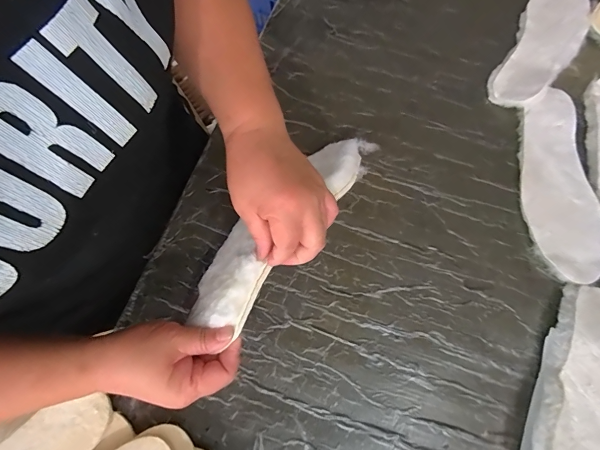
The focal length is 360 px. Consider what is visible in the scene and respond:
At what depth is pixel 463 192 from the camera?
1.475 feet

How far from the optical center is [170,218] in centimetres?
43.3

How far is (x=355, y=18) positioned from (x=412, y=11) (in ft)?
0.311

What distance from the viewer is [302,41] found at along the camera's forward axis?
0.532 meters

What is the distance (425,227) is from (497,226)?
91mm

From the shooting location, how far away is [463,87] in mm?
501

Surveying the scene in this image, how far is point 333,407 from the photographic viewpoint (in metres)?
0.373

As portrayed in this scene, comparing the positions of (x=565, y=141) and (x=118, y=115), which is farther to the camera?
(x=565, y=141)

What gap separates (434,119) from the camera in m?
0.486

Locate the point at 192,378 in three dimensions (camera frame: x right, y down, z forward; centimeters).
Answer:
(-8.7, 12.5, 29.9)

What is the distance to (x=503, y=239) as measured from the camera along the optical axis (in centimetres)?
43.1

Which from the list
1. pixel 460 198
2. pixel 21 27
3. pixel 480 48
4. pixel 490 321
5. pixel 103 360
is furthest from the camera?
pixel 480 48

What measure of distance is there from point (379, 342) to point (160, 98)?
12.59 inches

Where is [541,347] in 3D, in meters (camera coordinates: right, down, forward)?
(0.270, 0.136, 0.387)

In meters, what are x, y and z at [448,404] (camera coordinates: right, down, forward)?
(0.157, 0.188, 0.372)

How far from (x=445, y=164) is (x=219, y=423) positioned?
1.324ft

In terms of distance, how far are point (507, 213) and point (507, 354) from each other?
17.0 centimetres

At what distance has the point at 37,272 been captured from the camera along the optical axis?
229 mm

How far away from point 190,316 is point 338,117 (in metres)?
0.318

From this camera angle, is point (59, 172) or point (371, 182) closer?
point (59, 172)

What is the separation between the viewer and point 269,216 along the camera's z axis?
292 millimetres

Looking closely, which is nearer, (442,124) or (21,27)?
(21,27)

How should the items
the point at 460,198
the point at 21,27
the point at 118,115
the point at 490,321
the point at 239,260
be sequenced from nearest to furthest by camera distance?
1. the point at 21,27
2. the point at 118,115
3. the point at 239,260
4. the point at 490,321
5. the point at 460,198
